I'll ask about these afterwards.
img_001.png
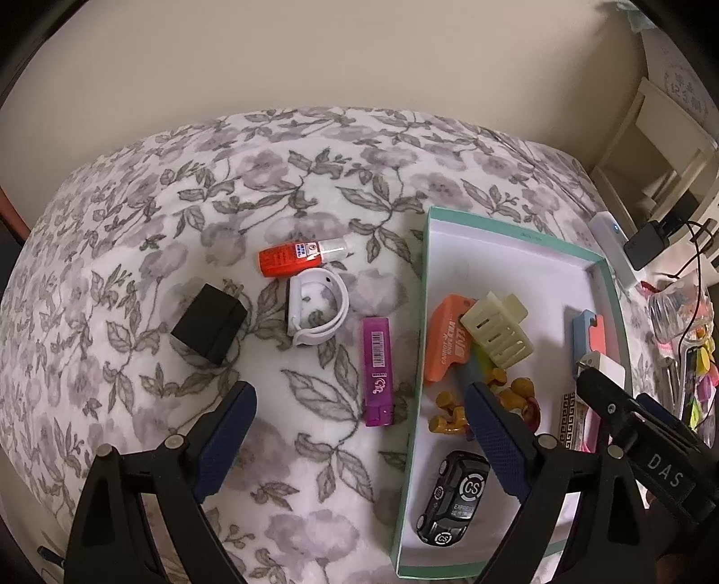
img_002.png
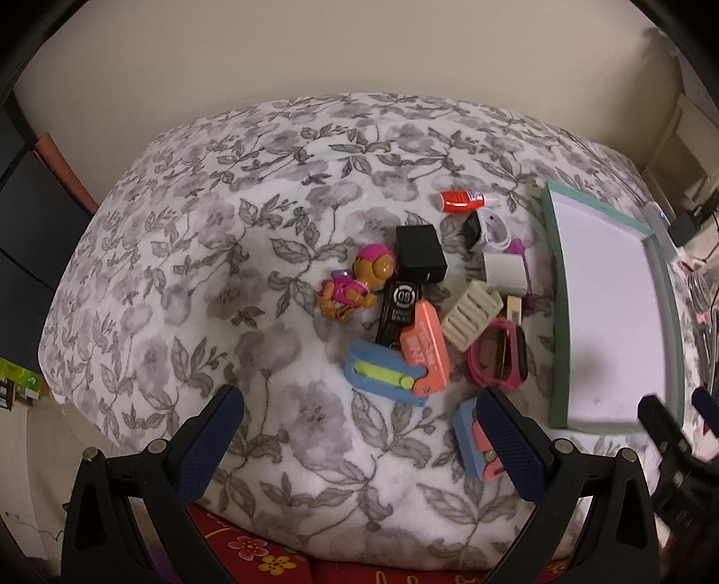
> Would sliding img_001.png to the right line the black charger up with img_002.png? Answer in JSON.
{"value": "yes"}
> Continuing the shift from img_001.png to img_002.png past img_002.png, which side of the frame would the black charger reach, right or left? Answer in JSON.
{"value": "right"}
